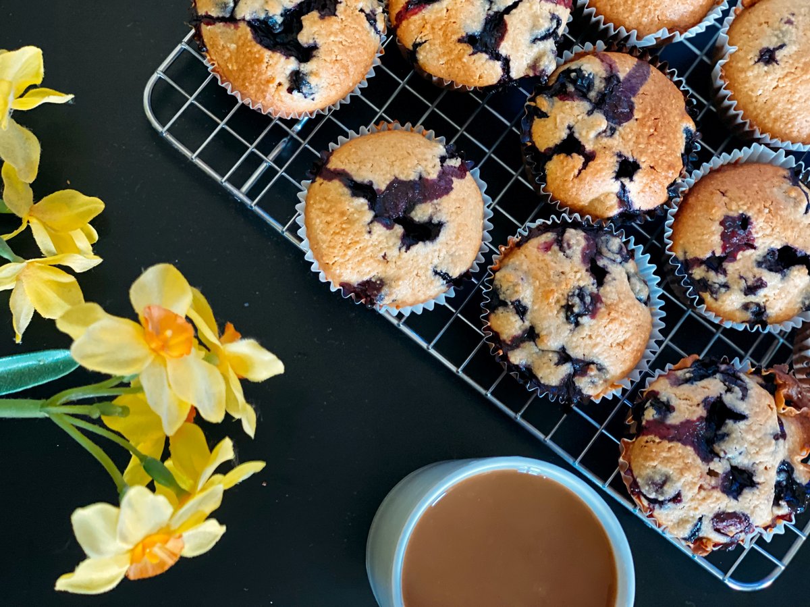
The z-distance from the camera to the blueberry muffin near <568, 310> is 43 cm.
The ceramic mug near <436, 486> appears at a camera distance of 38 cm.
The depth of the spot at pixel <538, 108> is 44 cm.
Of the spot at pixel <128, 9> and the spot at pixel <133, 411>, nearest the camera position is the spot at pixel <133, 411>.
